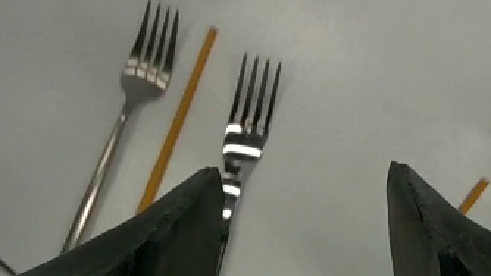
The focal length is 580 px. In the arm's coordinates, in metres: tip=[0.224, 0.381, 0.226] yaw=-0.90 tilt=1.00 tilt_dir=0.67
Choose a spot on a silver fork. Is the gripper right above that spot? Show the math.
Silver fork: pixel (147, 72)
Where the gripper would land: (318, 175)
Gap right in the image: about -0.098 m
Gap up in the image: about 0.060 m
Image right, in the arm's axes = (cos(yaw), sin(yaw)) = (cos(-0.90), sin(-0.90)) = (0.622, -0.783)
Image up, in the arm's axes = (-sin(yaw), cos(yaw)) = (0.783, 0.622)
Move = gap right * image right + gap up * image up = -0.098 * (0.622, -0.783) + 0.060 * (0.783, 0.622) = (-0.014, 0.114) m
Target = tip + move = (0.224, 0.381) + (-0.014, 0.114) = (0.210, 0.495) m
Length of the move = sqrt((-0.014)^2 + 0.114^2) = 0.115 m
Lined up (within 0.02 m)? 0.115 >= 0.02, so no
